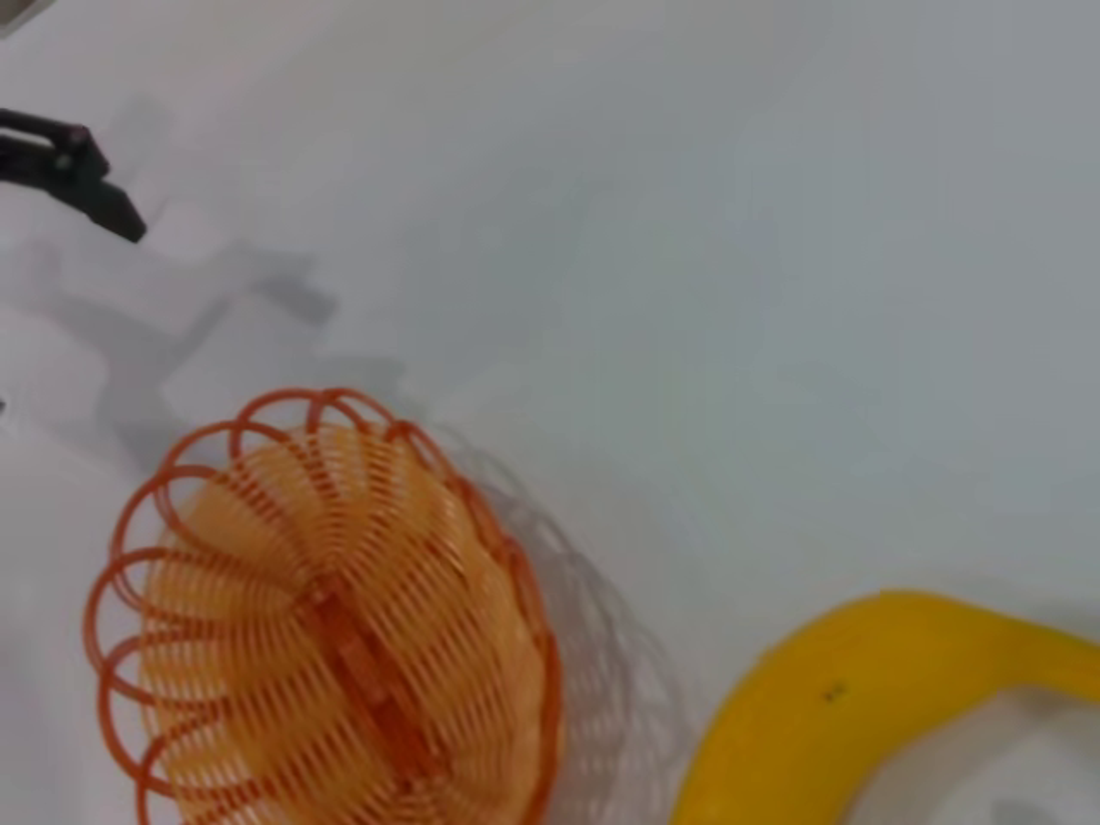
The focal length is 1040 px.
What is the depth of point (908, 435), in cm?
31.2
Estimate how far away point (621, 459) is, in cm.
34.1
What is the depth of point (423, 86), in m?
0.49
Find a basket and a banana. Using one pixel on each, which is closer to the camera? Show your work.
Basket: at (337, 652), depth ~ 33.0 cm
Banana: at (887, 666), depth ~ 25.3 cm
Depths: 25.3 < 33.0
Closer to the camera: banana
